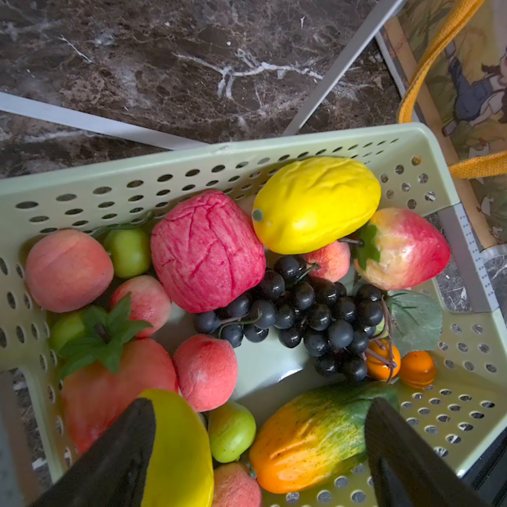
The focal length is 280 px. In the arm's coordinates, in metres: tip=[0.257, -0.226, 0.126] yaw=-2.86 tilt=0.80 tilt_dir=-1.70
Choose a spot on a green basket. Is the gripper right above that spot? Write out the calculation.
Green basket: at (164, 162)
Going straight down, the gripper lands at: (205, 382)
Offset right in the image ≈ -0.033 m
Offset up in the image ≈ 0.098 m
Image right, in the arm's axes = (cos(yaw), sin(yaw)) = (cos(-2.86), sin(-2.86)) = (-0.961, -0.278)
Image up, in the arm's axes = (-sin(yaw), cos(yaw)) = (0.278, -0.961)
Move = offset right × image right + offset up × image up = -0.033 × (-0.961, -0.278) + 0.098 × (0.278, -0.961) = (0.059, -0.085) m
Target = tip + move = (0.257, -0.226) + (0.059, -0.085) = (0.316, -0.311) m
Length of the move = √(0.059² + (-0.085)²) = 0.103 m
Lined up (within 0.02 m)? 0.103 ≥ 0.02, so no
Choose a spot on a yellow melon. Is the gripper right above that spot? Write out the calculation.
Yellow melon: at (315, 202)
Going straight down, the gripper lands at: (205, 382)
Offset right in the image ≈ 0.042 m
Offset up in the image ≈ 0.087 m
Image right, in the arm's axes = (cos(yaw), sin(yaw)) = (cos(-2.86), sin(-2.86)) = (-0.961, -0.278)
Image up, in the arm's axes = (-sin(yaw), cos(yaw)) = (0.278, -0.961)
Move = offset right × image right + offset up × image up = 0.042 × (-0.961, -0.278) + 0.087 × (0.278, -0.961) = (-0.016, -0.095) m
Target = tip + move = (0.257, -0.226) + (-0.016, -0.095) = (0.241, -0.321) m
Length of the move = √((-0.016)² + (-0.095)²) = 0.096 m
Lined up (within 0.02 m)? 0.096 ≥ 0.02, so no
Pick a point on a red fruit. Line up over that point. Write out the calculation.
Red fruit: at (208, 249)
Going straight down, the gripper lands at: (205, 382)
Offset right in the image ≈ -0.007 m
Offset up in the image ≈ 0.066 m
Image right, in the arm's axes = (cos(yaw), sin(yaw)) = (cos(-2.86), sin(-2.86)) = (-0.961, -0.278)
Image up, in the arm's axes = (-sin(yaw), cos(yaw)) = (0.278, -0.961)
Move = offset right × image right + offset up × image up = -0.007 × (-0.961, -0.278) + 0.066 × (0.278, -0.961) = (0.025, -0.061) m
Target = tip + move = (0.257, -0.226) + (0.025, -0.061) = (0.282, -0.287) m
Length of the move = √(0.025² + (-0.061)²) = 0.066 m
Already lined up (within 0.02 m)? 0.066 ≥ 0.02, so no
